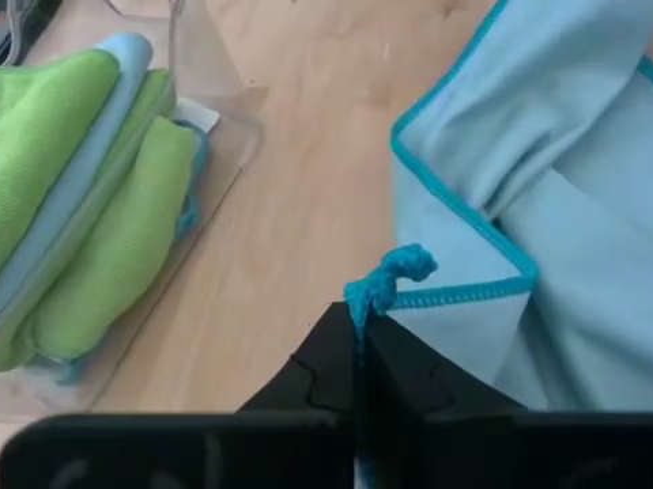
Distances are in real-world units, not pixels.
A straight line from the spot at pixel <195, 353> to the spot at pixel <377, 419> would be 18 cm long.
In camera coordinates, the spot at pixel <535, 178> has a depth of 20 cm.
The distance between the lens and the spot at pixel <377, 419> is 8 cm.
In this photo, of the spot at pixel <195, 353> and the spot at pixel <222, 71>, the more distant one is the spot at pixel <222, 71>.
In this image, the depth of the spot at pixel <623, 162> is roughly 21 cm.
